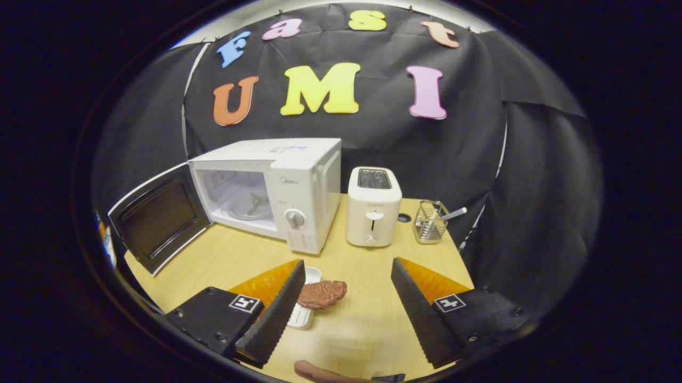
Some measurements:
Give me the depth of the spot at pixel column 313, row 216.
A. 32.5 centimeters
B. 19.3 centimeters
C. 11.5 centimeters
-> A
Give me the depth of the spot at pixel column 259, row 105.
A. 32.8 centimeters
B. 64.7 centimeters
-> B
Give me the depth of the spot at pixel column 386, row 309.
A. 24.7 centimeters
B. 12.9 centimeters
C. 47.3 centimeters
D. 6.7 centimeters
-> A
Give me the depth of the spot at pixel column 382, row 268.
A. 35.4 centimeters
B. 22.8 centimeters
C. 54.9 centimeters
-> A
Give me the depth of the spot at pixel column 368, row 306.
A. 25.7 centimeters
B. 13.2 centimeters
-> A
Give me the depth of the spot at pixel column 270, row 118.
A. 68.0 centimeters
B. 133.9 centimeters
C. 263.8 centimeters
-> A
